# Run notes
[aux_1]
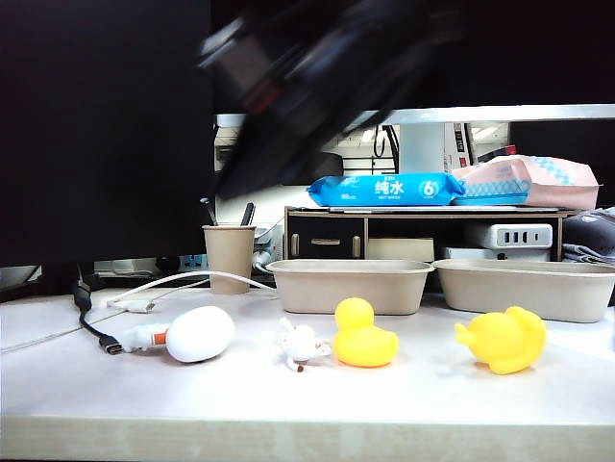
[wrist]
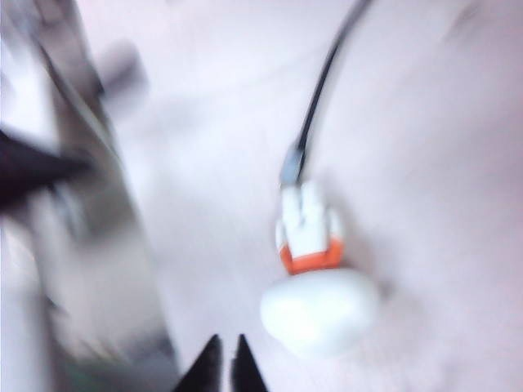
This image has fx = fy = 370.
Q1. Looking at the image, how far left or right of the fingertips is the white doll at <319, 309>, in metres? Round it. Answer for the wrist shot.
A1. 0.03 right

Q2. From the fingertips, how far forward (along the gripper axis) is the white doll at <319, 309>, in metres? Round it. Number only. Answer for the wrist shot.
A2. 0.06

